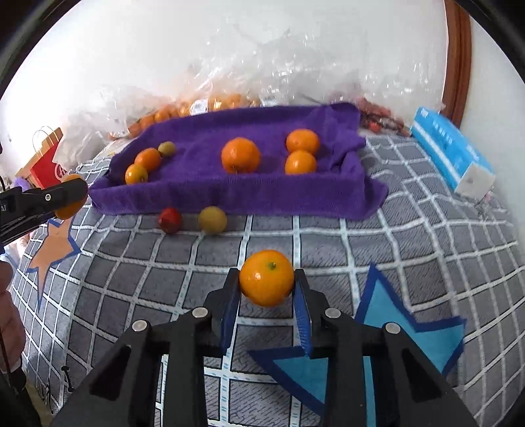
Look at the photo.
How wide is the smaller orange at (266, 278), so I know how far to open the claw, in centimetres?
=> approximately 2.9 centimetres
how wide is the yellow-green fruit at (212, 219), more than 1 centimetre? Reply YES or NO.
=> YES
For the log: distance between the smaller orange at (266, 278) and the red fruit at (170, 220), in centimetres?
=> approximately 11.9 centimetres
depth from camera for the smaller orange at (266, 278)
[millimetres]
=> approximately 101 millimetres
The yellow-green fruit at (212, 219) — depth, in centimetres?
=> approximately 16.8 centimetres
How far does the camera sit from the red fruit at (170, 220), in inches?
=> approximately 6.8 inches
